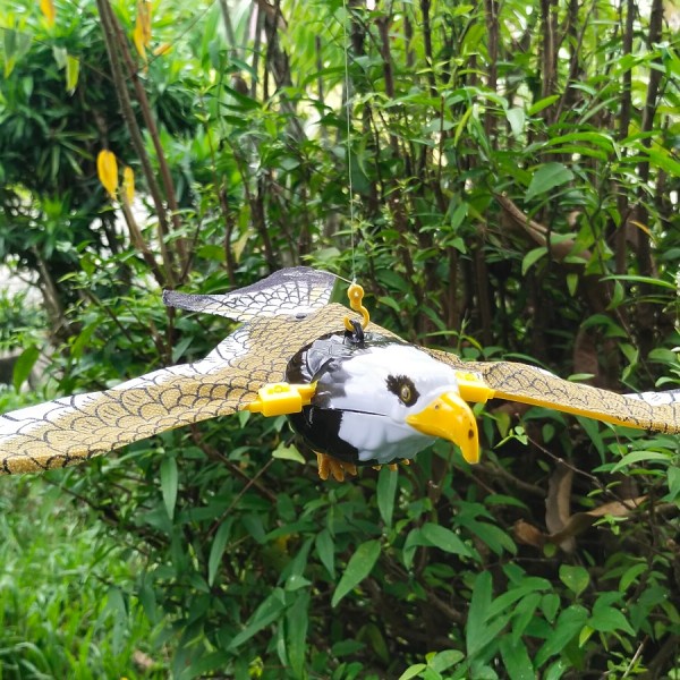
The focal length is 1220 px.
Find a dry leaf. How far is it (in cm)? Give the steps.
Location: (560, 503)
Edge pixels: (559, 464), (564, 551)
Size in the image = sqrt((564 - 559)**2 + (551 - 464)**2) = 87 px
Actual size ~ 6.5 cm
Depth = focal length * actual size / size in the image = 1220 * 6.5 / 87 = 91.1 cm
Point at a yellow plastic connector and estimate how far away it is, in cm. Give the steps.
Location: (281, 399)
Edge pixels: (246, 406), (315, 391)
Size in the image = sqrt((315 - 246)**2 + (406 - 391)**2) = 71 px
Actual size ~ 3.4 cm
Depth = focal length * actual size / size in the image = 1220 * 3.4 / 71 = 58.4 cm
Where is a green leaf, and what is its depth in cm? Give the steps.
Location: (297, 634)
Edge pixels: (295, 677), (300, 592)
Size in the image = sqrt((300 - 295)**2 + (677 - 592)**2) = 85 px
Actual size ~ 6.2 cm
Depth = focal length * actual size / size in the image = 1220 * 6.2 / 85 = 89.0 cm
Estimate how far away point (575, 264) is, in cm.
91.1
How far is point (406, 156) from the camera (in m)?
0.961
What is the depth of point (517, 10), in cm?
98.1
